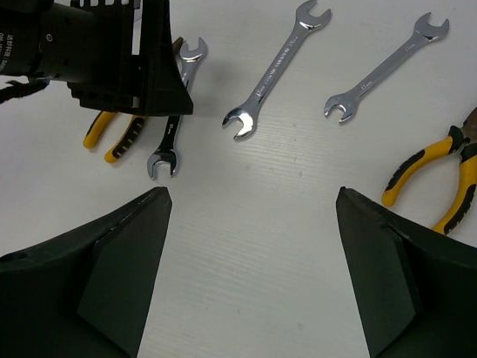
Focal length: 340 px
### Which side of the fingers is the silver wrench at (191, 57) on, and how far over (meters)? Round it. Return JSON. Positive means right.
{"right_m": -0.07}

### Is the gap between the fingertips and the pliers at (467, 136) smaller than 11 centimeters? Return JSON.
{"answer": false}

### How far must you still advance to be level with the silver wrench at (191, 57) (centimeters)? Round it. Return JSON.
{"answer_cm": 25}

